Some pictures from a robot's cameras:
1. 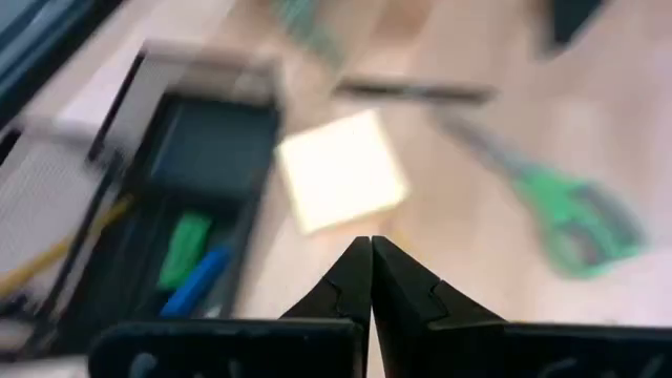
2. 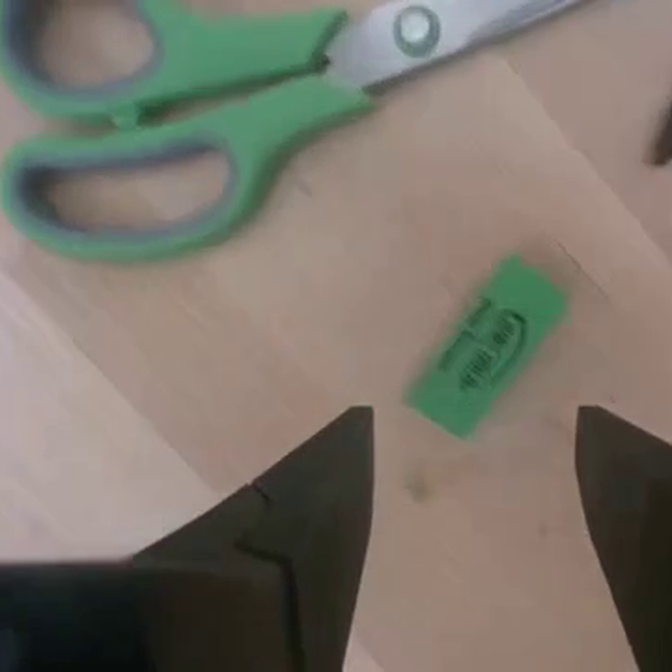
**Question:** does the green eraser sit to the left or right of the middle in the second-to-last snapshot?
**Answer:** Left

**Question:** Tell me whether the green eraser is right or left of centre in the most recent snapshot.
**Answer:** Right

